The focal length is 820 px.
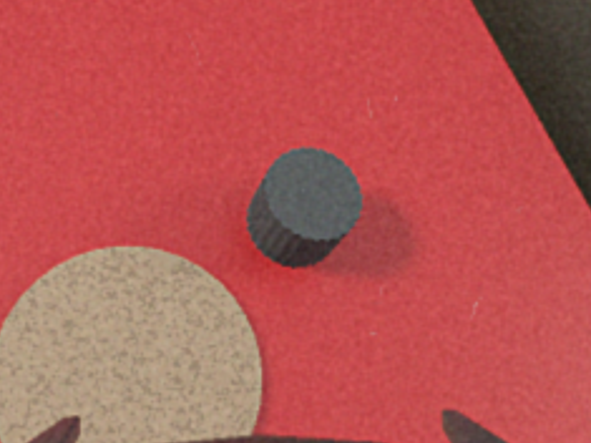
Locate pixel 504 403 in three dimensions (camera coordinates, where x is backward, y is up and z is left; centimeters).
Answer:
(-33.6, -7.1, -8.2)

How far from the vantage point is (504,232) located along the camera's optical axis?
0.369m

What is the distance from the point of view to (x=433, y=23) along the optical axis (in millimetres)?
408

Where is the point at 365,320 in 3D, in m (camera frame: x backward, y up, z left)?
(-0.333, -0.039, -0.028)

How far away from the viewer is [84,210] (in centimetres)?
31.7

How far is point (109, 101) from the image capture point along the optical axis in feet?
1.110

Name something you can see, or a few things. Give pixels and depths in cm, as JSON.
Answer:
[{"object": "coaster", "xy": [124, 356], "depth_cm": 29.5}, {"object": "cap", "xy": [303, 207], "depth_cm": 30.9}]

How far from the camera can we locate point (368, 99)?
1.237 feet

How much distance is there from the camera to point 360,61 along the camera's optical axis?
15.15 inches

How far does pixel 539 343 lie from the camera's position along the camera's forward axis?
35.1cm

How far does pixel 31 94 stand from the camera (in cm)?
32.9
